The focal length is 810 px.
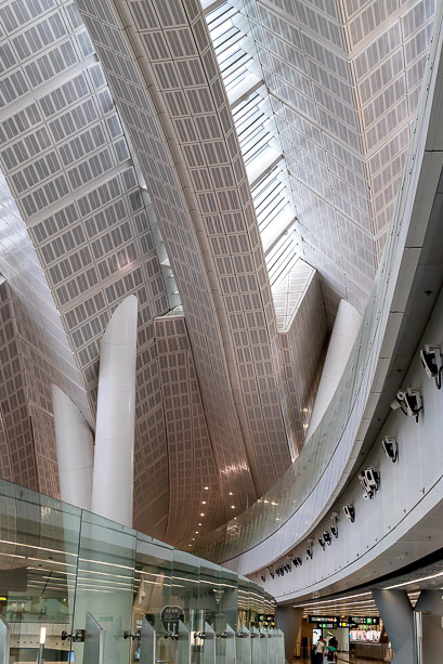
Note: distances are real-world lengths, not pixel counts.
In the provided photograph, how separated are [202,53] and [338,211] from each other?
8.94m

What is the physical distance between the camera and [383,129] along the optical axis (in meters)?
22.9

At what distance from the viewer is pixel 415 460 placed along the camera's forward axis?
854cm

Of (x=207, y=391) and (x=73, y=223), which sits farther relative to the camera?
(x=207, y=391)

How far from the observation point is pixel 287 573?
3034cm

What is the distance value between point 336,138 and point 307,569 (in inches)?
524

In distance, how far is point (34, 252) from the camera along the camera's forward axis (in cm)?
2515

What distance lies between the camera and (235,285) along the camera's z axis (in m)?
28.2

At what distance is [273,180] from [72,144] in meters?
10.4

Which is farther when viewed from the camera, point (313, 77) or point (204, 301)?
point (204, 301)

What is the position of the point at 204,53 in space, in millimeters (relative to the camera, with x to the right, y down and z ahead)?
(-453, -7274, 20929)

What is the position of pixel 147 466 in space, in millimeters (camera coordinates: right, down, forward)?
(-3337, 6092, 36853)

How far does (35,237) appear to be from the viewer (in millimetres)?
24715

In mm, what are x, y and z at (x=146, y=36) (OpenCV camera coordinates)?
(-1911, -7561, 20512)

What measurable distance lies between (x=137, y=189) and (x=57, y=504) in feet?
79.3

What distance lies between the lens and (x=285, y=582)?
30.9m

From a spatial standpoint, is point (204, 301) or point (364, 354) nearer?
point (364, 354)

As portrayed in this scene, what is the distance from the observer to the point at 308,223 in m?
32.8

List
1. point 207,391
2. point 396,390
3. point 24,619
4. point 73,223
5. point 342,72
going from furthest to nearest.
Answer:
point 207,391 > point 73,223 > point 342,72 > point 396,390 > point 24,619

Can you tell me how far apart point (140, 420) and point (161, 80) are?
56.2ft

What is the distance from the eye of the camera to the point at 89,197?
25954 mm

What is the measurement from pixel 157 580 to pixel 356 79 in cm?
1779

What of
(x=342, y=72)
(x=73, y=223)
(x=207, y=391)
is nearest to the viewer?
(x=342, y=72)
